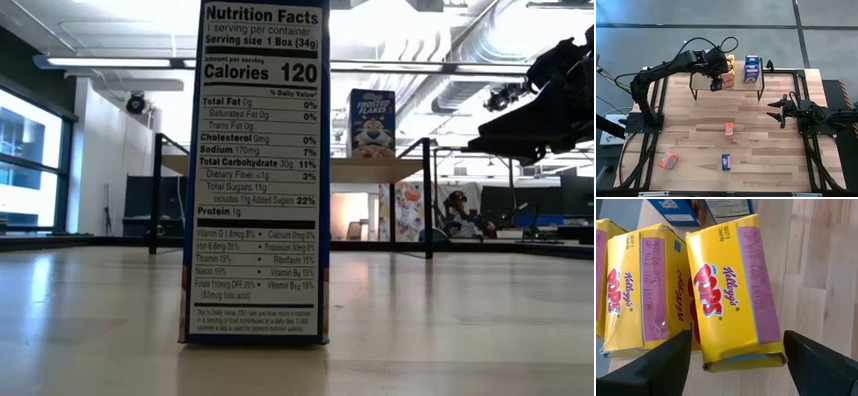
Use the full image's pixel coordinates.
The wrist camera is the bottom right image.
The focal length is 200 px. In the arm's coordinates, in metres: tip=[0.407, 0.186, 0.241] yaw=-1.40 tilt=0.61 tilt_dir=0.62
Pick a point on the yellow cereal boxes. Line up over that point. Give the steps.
Yellow cereal boxes: pixel (730, 292)
Spot straight below the gripper: (740, 340)
Offset right in the image ≈ 0.000 m
Offset up in the image ≈ 0.023 m
Image right, in the arm's axes = (cos(yaw), sin(yaw)) = (cos(-1.40), sin(-1.40)) = (0.170, -0.985)
Image up, in the arm's axes = (-sin(yaw), cos(yaw)) = (0.985, 0.170)
Move = offset right × image right + offset up × image up = 0.000 × (0.170, -0.985) + 0.023 × (0.985, 0.170) = (0.023, 0.004) m
Target = tip + move = (0.407, 0.186) + (0.023, 0.004) = (0.430, 0.190) m
Length of the move = √(0.023² + 0.004²) = 0.023 m
Lined up before moving (within 0.02 m)? 0.023 ≥ 0.02, so no
